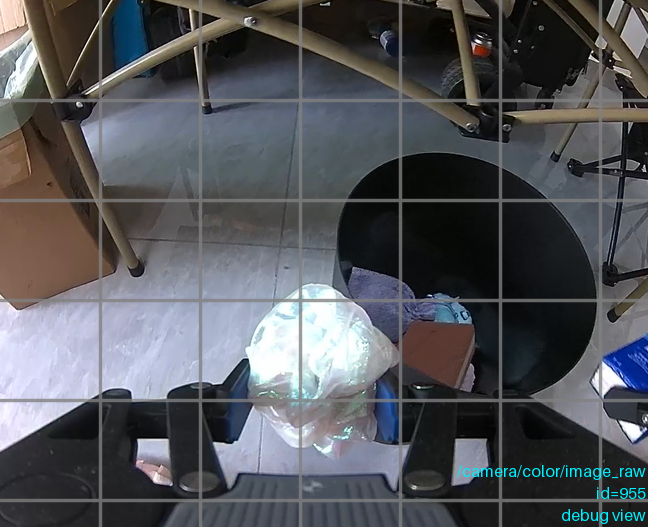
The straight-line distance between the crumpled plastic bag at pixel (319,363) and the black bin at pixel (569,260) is 0.28 m.
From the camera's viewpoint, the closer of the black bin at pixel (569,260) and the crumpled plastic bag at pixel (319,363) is the crumpled plastic bag.
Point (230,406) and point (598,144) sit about 1.21 m from each other.
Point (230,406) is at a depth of 0.10 m.
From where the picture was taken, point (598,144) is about 0.88 m away.
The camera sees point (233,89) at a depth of 0.84 m.
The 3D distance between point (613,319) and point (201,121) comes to 0.92 m.
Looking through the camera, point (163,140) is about 0.73 m away.
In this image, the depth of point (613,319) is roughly 0.55 m.
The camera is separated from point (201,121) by 0.77 m.
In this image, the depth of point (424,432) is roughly 0.08 m.
